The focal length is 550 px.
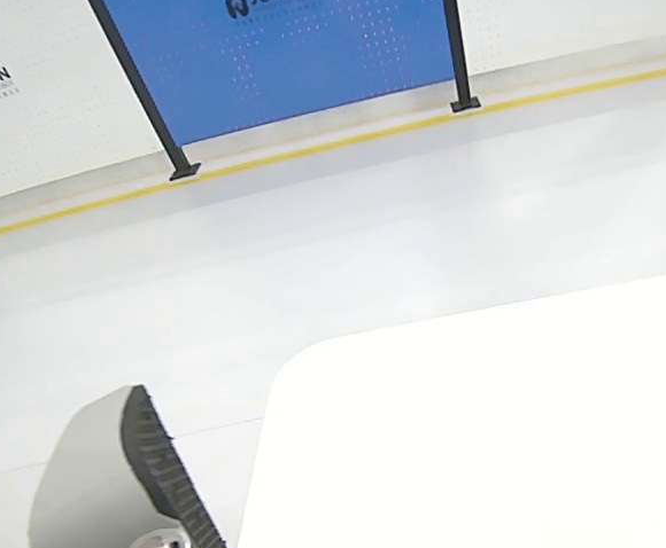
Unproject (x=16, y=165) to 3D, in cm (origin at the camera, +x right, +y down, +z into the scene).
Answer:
(-149.5, -49.2, 309.5)

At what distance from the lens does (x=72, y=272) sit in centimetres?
253.6

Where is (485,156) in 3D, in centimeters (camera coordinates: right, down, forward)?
(62.9, -48.9, 237.0)

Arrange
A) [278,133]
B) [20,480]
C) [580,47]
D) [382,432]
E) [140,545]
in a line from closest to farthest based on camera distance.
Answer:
1. [140,545]
2. [382,432]
3. [20,480]
4. [580,47]
5. [278,133]

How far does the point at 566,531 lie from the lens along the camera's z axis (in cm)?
25.6

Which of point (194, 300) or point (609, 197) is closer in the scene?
point (609, 197)

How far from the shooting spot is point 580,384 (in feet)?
1.110

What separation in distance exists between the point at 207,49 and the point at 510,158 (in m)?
1.467

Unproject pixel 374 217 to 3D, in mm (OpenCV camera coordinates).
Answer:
(162, -211, 2203)

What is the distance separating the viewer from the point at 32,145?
3.042 metres

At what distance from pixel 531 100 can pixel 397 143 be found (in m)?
0.683

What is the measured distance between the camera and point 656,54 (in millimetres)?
2732

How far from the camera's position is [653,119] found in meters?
2.259

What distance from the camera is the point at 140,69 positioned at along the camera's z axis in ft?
9.558

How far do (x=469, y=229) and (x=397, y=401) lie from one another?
5.369ft

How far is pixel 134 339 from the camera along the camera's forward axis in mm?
1967

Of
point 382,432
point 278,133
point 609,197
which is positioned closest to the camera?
point 382,432

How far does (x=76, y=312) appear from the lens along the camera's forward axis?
2249 mm

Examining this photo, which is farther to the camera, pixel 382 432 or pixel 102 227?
pixel 102 227

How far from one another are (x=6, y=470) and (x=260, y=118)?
1.976 meters

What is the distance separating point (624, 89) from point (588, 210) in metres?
1.089

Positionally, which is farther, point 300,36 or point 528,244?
point 300,36

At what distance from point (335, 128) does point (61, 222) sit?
4.590 feet
